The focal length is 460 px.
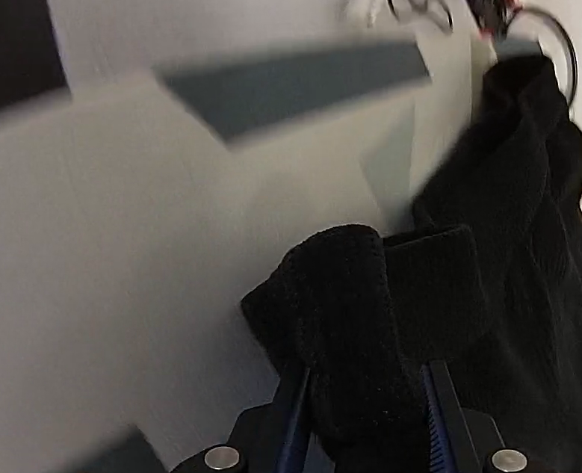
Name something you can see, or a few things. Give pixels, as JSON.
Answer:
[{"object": "black ribbed knit garment", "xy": [529, 216]}]

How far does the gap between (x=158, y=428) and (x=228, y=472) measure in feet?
0.24

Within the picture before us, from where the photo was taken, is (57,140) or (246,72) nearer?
(57,140)

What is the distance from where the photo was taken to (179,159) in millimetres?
151

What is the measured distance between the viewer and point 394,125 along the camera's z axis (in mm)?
241

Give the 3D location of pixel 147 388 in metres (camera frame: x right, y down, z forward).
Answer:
(-0.045, 0.046, 0.130)

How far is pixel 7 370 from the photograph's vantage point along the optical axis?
0.10m

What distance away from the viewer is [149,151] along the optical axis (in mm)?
143

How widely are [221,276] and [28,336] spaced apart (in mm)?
69

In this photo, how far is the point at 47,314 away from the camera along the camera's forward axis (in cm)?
11.4

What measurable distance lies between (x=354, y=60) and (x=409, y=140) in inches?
2.22

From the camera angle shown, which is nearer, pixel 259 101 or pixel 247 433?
pixel 247 433

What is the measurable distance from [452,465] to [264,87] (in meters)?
0.16

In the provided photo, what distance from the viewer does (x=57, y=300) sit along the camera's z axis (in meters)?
0.12

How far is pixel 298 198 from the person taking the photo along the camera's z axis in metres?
0.18

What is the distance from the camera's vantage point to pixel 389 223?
0.23m

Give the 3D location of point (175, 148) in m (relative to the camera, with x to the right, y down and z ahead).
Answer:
(-0.040, -0.029, 0.151)

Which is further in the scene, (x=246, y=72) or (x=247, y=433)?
(x=246, y=72)
